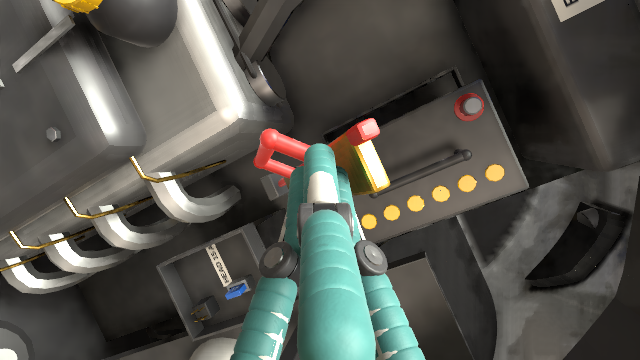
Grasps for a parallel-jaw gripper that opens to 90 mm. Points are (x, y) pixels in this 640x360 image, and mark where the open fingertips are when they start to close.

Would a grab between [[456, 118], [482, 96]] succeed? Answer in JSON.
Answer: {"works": true}

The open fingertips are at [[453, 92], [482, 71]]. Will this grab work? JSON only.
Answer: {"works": false, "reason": "misses"}

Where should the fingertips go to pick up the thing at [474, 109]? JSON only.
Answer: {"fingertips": [[461, 88], [475, 124]]}

